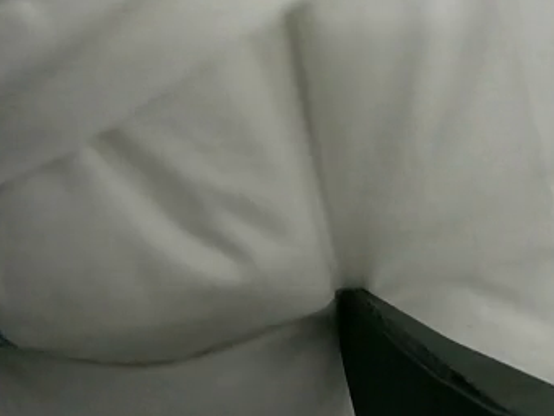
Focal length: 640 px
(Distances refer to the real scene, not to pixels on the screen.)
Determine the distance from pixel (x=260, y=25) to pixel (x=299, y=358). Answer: 7.5 cm
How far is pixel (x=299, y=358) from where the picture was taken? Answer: 15.0 cm
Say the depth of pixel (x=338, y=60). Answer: 13.6 cm
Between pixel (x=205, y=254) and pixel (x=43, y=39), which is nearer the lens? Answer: pixel (x=43, y=39)
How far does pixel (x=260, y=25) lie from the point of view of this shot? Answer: 12.3 cm
